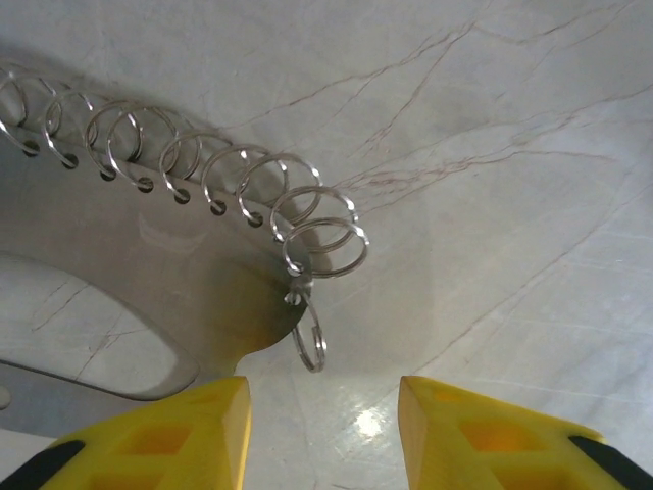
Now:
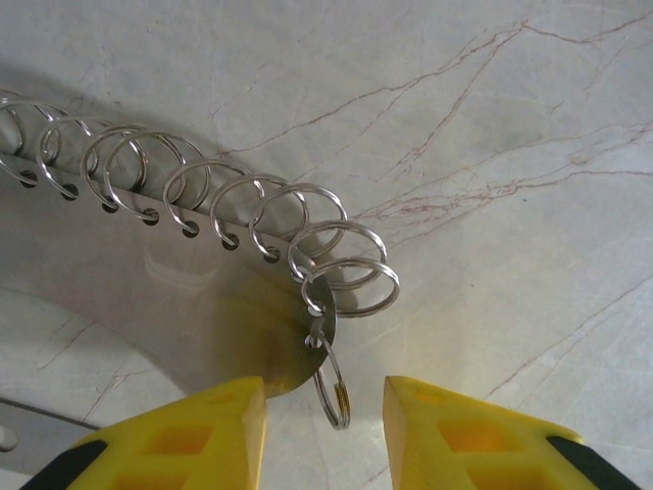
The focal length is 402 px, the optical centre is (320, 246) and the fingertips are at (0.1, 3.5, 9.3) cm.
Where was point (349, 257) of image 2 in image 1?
[324, 217]
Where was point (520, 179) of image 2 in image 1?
[471, 156]
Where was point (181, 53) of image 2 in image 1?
[174, 40]
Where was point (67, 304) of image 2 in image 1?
[64, 267]
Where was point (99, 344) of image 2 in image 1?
[93, 305]
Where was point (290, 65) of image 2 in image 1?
[272, 54]
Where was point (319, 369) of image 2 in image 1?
[297, 324]
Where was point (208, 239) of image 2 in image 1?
[198, 205]
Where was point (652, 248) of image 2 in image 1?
[580, 218]
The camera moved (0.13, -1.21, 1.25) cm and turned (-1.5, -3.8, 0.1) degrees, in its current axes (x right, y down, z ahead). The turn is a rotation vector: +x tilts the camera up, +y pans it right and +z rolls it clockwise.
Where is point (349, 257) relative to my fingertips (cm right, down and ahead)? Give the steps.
Same point in image 1: (324, 217)
Lens distortion: small
Without the rotation = (324, 217) rotated by (1.5, 3.8, -0.1) degrees = (351, 206)
Shift in y = 206 − 257 = -51 px
Pixels from centre = 206 − 246 = -40 px
Depth = (focal length × move down − pixels from centre × move ahead) ÷ shift = (402 × (-1.21) − (-40) × 1.25) ÷ (-51) = (-486.42 − (-50)) ÷ (-51) = -436.42 ÷ (-51) = 8.6 cm
Right of the camera = (x − centre x) × depth ÷ focal length = (349 − 320) × 8.6 ÷ 402 = 0.6 cm
Down from the camera = (y − centre y) × depth ÷ focal length = (257 − 246) × 8.6 ÷ 402 = 0.2 cm
From the fingertips = (right, down, depth) − fingertips = (0.6, 0.2, 8.6) − (0.1, 3.5, 9.3) = (0.5, -3.3, -0.7) cm
Would the fingertips close on that exact spot? no
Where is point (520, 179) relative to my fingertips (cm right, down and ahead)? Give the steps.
Same point in image 1: (471, 156)
Lens distortion: small
Without the rotation = (471, 156) rotated by (1.5, 3.8, -0.1) degrees = (503, 142)
Shift in y = 142 − 179 = -37 px
Pixels from centre = 142 − 246 = -104 px
Depth = (focal length × move down − pixels from centre × move ahead) ÷ shift = (402 × (-1.21) − (-104) × 1.25) ÷ (-37) = (-486.42 − (-130)) ÷ (-37) = -356.42 ÷ (-37) = 9.6 cm
Right of the camera = (x − centre x) × depth ÷ focal length = (520 − 320) × 9.6 ÷ 402 = 4.8 cm
Down from the camera = (y − centre y) × depth ÷ focal length = (179 − 246) × 9.6 ÷ 402 = -1.6 cm
From the fingertips = (right, down, depth) − fingertips = (4.8, -1.6, 9.6) − (0.1, 3.5, 9.3) = (4.7, -5.1, 0.3) cm
Would the fingertips close on that exact spot? no
